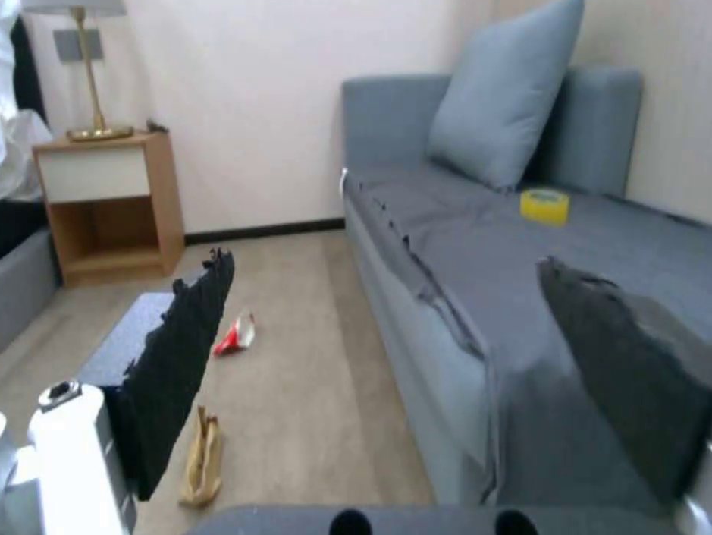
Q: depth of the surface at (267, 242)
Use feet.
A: about 6.1 feet
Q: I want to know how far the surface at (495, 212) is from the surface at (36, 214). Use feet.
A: about 5.5 feet
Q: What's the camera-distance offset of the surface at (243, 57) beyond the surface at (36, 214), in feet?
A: about 0.9 feet
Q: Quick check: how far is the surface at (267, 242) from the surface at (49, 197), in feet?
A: about 2.9 feet
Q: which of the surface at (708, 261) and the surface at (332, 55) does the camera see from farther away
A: the surface at (332, 55)
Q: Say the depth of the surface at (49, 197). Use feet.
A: about 4.6 feet
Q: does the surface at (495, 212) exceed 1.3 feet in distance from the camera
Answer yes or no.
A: yes
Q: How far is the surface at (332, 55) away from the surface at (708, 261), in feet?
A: about 5.0 feet
